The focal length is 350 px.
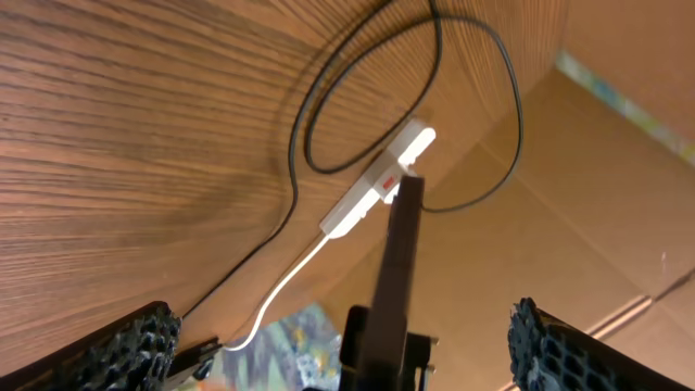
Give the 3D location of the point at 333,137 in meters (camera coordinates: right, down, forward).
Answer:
(-0.015, -0.059, 0.354)

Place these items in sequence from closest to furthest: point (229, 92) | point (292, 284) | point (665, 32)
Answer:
point (229, 92) < point (665, 32) < point (292, 284)

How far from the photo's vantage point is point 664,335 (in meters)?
0.641

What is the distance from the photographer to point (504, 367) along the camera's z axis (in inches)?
30.02

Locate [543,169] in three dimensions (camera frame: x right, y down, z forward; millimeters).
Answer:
(405, -54, 728)

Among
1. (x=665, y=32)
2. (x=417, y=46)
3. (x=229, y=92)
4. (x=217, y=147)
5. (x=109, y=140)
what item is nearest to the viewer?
(x=109, y=140)

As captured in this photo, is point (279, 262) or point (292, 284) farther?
point (292, 284)

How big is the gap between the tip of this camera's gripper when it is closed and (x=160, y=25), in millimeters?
162

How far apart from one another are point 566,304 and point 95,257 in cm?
79.3

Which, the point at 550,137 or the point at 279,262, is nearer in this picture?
the point at 279,262

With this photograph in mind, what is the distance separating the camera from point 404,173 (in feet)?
1.445

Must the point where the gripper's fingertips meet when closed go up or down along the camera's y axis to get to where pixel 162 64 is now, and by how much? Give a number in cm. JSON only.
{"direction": "up", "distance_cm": 10.2}

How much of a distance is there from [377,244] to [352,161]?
0.479m

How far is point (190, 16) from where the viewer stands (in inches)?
6.79

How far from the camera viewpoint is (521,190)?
2.445ft

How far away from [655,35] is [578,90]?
0.283 m

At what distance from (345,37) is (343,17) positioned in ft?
0.056

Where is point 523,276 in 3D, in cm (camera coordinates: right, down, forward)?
(37.1, 17.0, 74.2)

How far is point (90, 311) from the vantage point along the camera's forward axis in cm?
30.1

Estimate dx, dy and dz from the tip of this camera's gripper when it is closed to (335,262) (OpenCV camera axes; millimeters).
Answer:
(-27, 104, 640)

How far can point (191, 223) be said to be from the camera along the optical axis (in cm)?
30.3

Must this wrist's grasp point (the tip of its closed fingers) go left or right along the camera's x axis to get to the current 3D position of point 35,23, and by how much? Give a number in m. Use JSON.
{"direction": "left", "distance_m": 0.121}

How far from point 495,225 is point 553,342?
743 millimetres

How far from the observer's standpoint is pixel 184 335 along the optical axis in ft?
1.596

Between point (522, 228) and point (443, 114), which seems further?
point (522, 228)

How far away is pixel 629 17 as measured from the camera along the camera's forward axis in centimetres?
43.9

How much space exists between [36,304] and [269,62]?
241 mm
